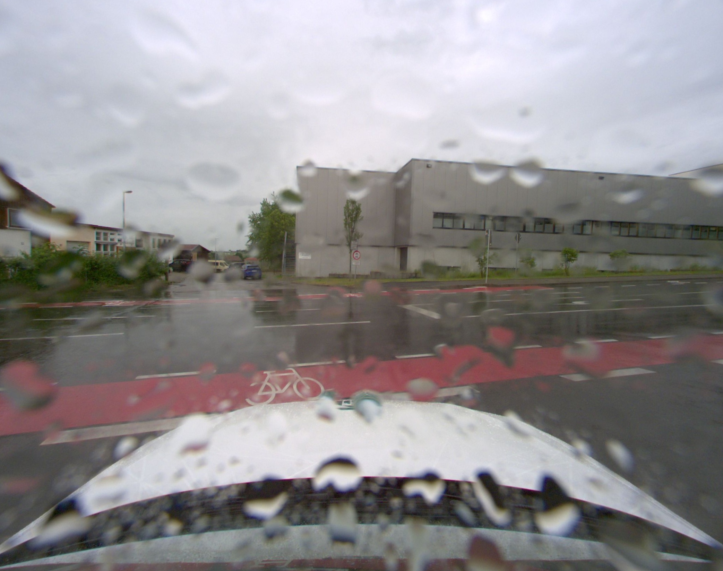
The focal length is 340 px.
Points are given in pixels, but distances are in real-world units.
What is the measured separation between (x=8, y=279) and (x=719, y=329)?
27.0 meters

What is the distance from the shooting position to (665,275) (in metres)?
25.9

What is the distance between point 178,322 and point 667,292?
68.7ft

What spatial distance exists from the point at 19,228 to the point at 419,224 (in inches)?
1238

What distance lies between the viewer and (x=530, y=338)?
7384 mm

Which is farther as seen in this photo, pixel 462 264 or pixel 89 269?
pixel 462 264

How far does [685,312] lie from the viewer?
11.2m

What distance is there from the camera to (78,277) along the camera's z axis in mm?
18200

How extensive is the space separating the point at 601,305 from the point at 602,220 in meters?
25.6

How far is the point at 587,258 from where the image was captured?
3305cm

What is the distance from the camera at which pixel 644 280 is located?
23113 millimetres

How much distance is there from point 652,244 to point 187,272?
54196mm

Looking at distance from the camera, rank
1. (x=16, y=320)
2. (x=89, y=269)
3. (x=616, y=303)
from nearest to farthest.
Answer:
(x=616, y=303), (x=16, y=320), (x=89, y=269)

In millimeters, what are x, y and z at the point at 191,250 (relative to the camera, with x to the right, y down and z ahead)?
(-28212, -5642, 53904)

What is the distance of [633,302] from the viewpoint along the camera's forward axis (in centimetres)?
1333

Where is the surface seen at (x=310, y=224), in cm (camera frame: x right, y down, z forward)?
(-521, -597, 3288)

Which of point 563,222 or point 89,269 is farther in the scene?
point 563,222

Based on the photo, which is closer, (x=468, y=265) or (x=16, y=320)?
(x=16, y=320)

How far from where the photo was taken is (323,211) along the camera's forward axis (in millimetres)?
32952

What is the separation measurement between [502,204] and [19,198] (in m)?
39.3

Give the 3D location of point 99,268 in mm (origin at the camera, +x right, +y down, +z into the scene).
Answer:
(-15678, -1010, 19248)

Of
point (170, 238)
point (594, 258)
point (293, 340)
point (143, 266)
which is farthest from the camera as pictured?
point (170, 238)

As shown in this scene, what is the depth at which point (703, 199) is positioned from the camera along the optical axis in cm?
3452
